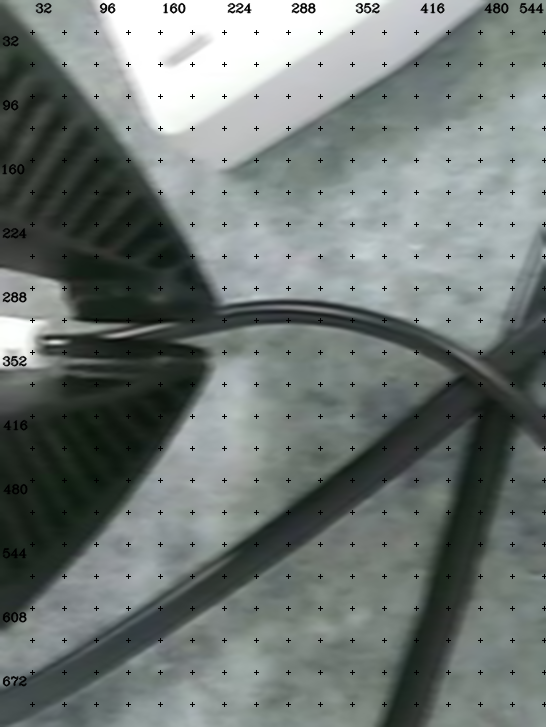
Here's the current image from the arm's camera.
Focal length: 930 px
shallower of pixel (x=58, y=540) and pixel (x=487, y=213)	pixel (x=58, y=540)
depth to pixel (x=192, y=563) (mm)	143
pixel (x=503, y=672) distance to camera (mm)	127
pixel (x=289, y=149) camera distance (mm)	143
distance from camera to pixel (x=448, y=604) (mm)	126
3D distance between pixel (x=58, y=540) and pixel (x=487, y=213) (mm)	74
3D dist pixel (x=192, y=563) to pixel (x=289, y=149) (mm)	65
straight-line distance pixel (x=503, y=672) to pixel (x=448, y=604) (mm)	12
